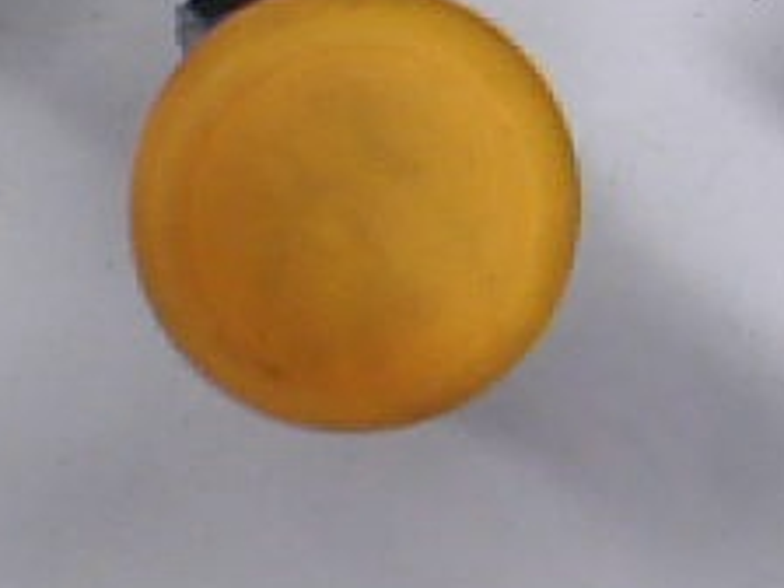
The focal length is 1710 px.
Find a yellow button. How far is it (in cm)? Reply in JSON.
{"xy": [355, 173], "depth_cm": 14.2}
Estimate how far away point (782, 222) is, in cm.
22.2
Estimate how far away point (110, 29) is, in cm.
21.2
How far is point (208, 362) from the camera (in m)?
0.144
